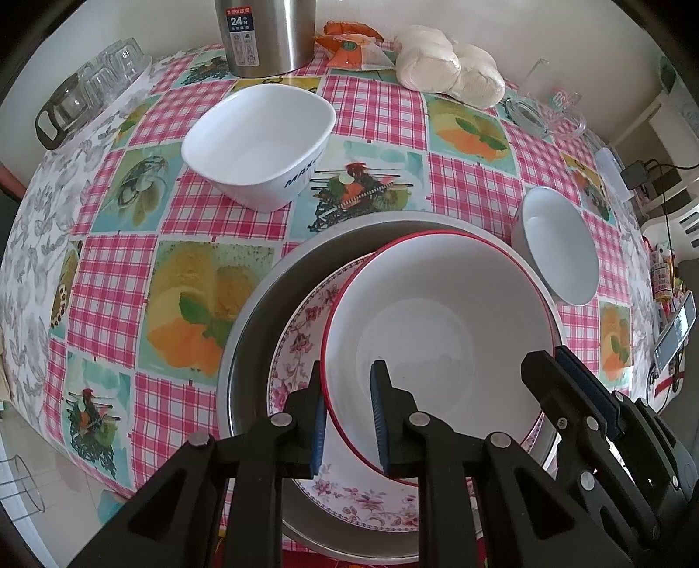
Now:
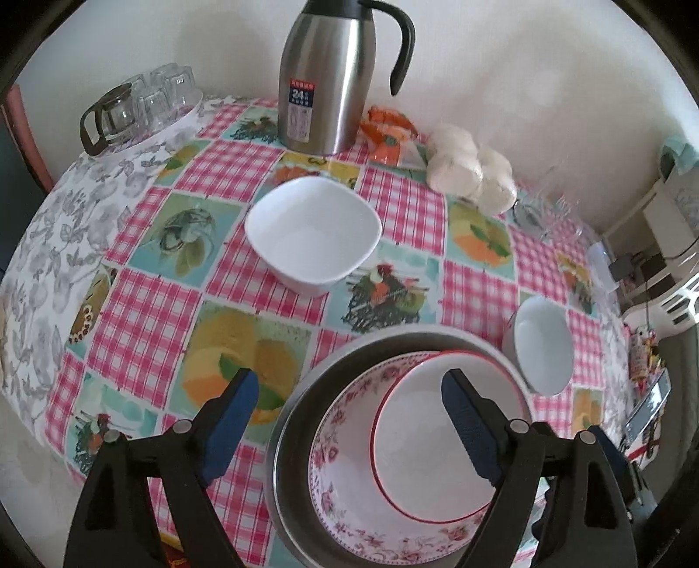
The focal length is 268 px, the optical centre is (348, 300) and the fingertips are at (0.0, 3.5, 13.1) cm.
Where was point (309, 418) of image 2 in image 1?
[267, 350]
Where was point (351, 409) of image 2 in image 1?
[318, 330]
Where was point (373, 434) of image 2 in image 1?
[321, 354]
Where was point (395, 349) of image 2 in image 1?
[365, 246]
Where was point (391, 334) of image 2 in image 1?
[356, 227]
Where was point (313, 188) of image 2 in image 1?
[258, 96]
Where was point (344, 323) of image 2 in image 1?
[311, 232]
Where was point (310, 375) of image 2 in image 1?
[259, 289]
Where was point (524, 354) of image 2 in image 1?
[541, 256]
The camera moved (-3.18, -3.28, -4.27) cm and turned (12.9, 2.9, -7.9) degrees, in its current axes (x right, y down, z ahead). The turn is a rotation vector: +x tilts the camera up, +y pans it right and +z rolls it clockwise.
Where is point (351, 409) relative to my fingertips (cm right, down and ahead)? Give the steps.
In image 1: (318, 330)
Lens distortion: small
With the camera's turn undone = (318, 330) rotated by (-12.9, -2.9, 7.9) degrees = (294, 388)
Parallax in x = 294 - 351 = -57 px
Pixels from centre = 294 - 348 = -54 px
Depth = (focal length · move right - pixels from centre · move ahead) / parallax = (268 · (-3.18) - (-54) · (-4.27)) / (-57) = (-852.24 - 230.58) / (-57) = -1082.82 / (-57) = 19.0 cm
Right of the camera ≈ 0.2 cm
Down from the camera ≈ 8.1 cm
From the fingertips = (right, down, depth) - fingertips = (0.2, 8.1, 19.0) - (0.0, 3.5, 13.1) = (0.2, 4.6, 5.9) cm
Between the fingers? no
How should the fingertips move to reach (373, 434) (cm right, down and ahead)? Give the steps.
In image 1: (321, 354)
Lens distortion: small
With the camera's turn undone = (321, 354) rotated by (-12.9, -2.9, 7.9) degrees = (293, 416)
Parallax in x = 293 - 373 = -80 px
Pixels from centre = 293 - 348 = -55 px
Depth = (focal length · move right - pixels from centre · move ahead) / parallax = (268 · (-3.18) - (-55) · (-4.27)) / (-80) = (-852.24 - 234.85) / (-80) = -1087.09 / (-80) = 13.6 cm
Right of the camera ≈ 1.4 cm
Down from the camera ≈ 7.4 cm
From the fingertips = (right, down, depth) - fingertips = (1.4, 7.4, 13.6) - (0.0, 3.5, 13.1) = (1.4, 3.9, 0.5) cm
Between the fingers? no
